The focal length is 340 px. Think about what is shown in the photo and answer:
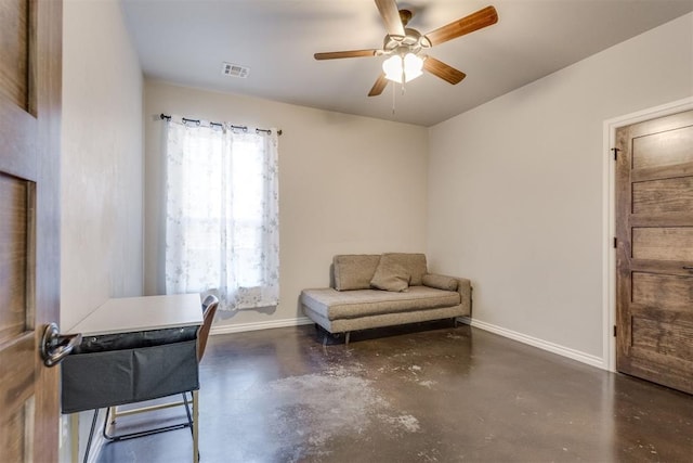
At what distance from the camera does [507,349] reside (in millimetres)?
3527

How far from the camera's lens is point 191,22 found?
2.72 metres

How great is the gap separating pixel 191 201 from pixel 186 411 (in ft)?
7.60

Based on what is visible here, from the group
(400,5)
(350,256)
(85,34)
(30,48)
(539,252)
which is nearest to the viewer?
(30,48)

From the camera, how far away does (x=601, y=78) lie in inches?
121

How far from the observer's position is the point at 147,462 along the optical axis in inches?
69.9

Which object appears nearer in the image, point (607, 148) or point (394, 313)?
point (607, 148)

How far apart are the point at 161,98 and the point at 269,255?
82.9 inches

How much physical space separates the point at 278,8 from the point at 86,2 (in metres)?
1.26

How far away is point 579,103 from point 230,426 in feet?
13.0

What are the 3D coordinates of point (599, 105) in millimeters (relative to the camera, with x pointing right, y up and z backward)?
(2296, 1141, -3102)

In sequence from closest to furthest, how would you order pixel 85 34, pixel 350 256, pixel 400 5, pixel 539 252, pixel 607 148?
pixel 85 34, pixel 400 5, pixel 607 148, pixel 539 252, pixel 350 256

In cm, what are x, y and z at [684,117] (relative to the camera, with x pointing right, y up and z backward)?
(255, 86, -257)

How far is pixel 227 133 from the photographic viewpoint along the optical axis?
3959mm

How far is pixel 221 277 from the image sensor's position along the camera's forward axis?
3.90 meters

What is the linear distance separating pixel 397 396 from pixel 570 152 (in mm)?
2808

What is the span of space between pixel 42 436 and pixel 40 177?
22.6 inches

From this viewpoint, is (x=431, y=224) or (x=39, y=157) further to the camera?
(x=431, y=224)

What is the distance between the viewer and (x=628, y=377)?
112 inches

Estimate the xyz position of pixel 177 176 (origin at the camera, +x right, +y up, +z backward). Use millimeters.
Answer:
(-1844, 601, -3717)

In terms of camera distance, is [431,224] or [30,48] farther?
[431,224]

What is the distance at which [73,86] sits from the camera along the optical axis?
60.7 inches

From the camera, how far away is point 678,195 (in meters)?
2.58
